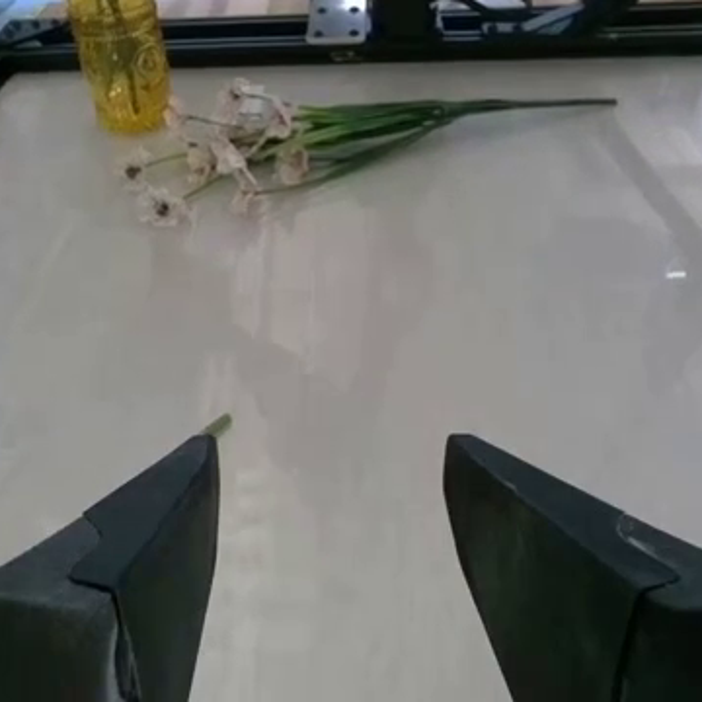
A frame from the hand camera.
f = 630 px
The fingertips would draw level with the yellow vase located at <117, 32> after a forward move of 39.5 centimetres.
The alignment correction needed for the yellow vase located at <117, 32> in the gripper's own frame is 12.1 centimetres to the left and 11.9 centimetres up.
